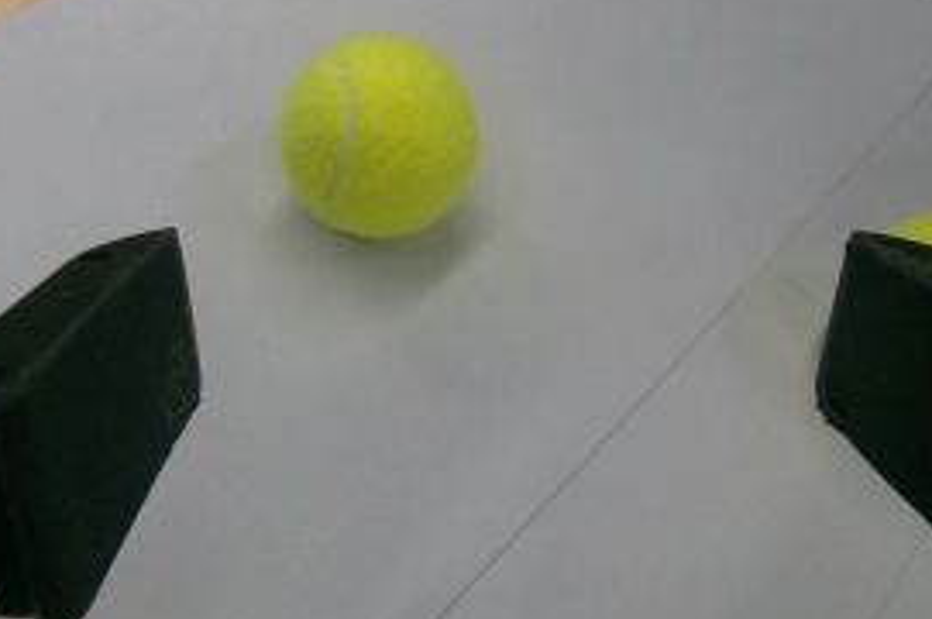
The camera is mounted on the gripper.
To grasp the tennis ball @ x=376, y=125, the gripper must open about 0.062 meters.
